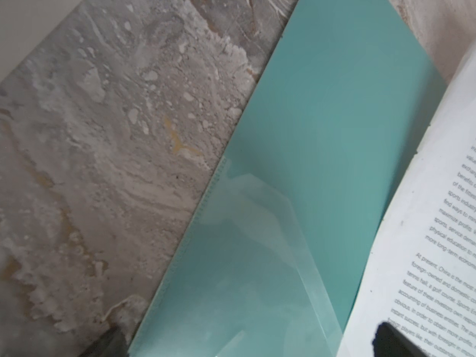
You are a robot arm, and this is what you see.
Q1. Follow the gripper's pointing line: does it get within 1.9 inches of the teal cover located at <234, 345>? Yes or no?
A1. Yes.

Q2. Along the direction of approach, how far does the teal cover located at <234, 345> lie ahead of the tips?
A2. 0.016 metres.

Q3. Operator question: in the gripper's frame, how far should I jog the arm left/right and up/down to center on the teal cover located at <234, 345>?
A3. 0.006 metres left; 0.027 metres down.

